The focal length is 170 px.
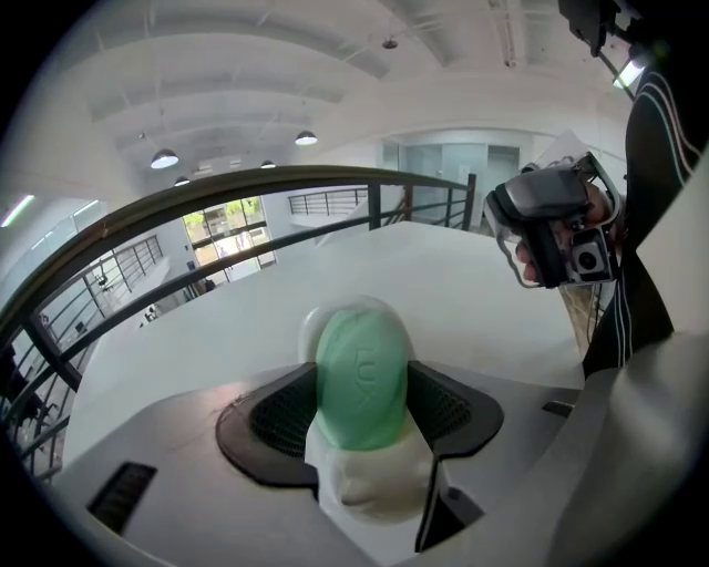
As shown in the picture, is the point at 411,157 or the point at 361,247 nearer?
the point at 361,247

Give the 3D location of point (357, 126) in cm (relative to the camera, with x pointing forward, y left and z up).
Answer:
(354.8, 1.9, 420.3)

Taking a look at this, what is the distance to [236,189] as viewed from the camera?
14.57 inches

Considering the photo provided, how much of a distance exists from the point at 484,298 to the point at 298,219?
8416mm

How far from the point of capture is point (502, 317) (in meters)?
0.220

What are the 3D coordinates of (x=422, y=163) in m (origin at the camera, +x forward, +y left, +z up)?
(4.634, -2.125, 3.933)

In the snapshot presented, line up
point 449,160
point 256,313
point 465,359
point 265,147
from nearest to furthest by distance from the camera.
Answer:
point 465,359 → point 256,313 → point 449,160 → point 265,147

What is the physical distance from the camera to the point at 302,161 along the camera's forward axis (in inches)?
210.41

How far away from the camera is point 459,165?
3945 mm

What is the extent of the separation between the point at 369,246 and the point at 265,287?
1.086 ft

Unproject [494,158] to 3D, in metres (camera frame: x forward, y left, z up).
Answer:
(3.447, -4.047, 3.676)

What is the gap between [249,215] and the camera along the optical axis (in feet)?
20.451

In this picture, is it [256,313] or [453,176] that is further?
[453,176]

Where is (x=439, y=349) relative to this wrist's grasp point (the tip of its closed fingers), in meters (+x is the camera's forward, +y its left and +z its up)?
(0.078, -0.092, -0.029)

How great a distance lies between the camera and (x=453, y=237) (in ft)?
1.976

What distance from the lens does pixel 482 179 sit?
3.713 meters

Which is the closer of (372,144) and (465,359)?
(465,359)

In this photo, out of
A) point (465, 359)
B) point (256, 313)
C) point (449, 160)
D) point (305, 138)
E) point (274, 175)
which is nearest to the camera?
point (465, 359)

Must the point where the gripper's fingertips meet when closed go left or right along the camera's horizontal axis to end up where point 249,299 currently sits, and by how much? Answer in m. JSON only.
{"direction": "left", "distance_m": 0.223}

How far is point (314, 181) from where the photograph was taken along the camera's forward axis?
544 mm

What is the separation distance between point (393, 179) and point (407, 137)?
519.9 centimetres

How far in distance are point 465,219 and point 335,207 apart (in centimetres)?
450.6

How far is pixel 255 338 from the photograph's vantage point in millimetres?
211

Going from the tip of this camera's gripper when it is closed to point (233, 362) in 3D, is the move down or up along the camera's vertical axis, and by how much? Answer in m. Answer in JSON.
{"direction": "down", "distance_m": 0.049}

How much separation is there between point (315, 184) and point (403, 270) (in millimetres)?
465

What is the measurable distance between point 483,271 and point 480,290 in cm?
10.2

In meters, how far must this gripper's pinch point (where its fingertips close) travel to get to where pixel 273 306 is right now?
0.230
